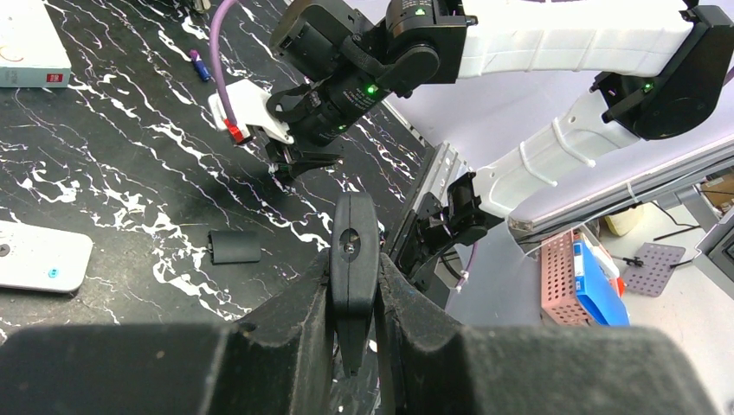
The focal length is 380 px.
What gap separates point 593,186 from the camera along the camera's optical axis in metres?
0.781

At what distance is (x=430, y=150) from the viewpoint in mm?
792

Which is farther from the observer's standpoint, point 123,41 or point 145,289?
point 123,41

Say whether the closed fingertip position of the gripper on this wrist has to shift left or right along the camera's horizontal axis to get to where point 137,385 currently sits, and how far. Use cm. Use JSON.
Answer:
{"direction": "left", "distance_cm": 1.6}

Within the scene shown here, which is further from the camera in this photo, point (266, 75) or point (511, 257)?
point (511, 257)

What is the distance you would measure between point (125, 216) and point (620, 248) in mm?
3350

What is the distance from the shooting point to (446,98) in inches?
30.45

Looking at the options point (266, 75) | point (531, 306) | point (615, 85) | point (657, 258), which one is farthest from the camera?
point (657, 258)

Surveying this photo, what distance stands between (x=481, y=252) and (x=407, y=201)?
20.3 centimetres

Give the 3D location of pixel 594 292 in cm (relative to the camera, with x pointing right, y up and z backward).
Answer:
(47.1, -16.4, -74.7)

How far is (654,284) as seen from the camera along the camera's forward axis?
2423 mm

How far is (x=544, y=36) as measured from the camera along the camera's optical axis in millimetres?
314

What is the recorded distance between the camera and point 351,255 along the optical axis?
0.332ft

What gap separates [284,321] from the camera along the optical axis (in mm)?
78

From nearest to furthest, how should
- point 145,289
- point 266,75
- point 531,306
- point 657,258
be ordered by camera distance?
point 145,289
point 266,75
point 531,306
point 657,258

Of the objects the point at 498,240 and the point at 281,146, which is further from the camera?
the point at 498,240

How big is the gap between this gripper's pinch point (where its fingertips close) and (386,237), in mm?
443

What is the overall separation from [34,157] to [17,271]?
117mm

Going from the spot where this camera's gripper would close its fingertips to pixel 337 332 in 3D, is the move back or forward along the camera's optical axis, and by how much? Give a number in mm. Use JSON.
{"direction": "back", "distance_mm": 44}

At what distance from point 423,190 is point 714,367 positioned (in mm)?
2209

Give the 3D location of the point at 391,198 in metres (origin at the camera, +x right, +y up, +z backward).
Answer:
(0.053, 0.022, -0.640)

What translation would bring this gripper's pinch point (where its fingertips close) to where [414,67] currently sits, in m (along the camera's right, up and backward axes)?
(0.048, 0.140, -0.169)

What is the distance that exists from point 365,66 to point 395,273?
0.264 metres

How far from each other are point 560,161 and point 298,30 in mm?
329

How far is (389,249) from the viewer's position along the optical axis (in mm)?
585

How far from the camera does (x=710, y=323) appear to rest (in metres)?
2.059

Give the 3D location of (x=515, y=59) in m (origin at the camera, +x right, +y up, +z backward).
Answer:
(0.138, 0.135, -0.330)
